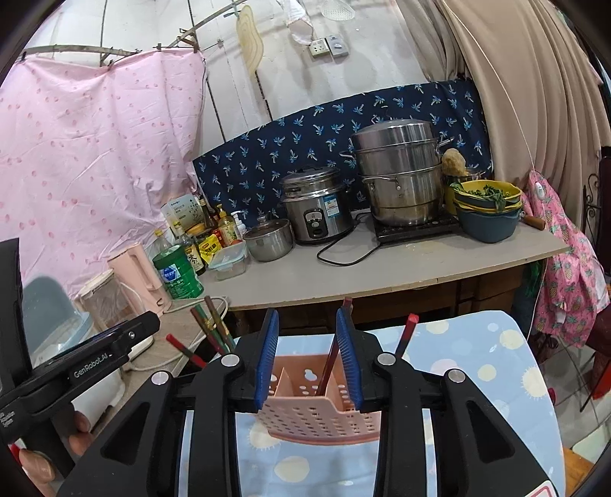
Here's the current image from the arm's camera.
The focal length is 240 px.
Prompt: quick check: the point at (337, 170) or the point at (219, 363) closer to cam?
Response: the point at (219, 363)

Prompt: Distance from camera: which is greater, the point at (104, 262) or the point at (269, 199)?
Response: the point at (269, 199)

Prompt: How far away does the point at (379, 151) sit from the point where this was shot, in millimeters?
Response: 609 mm

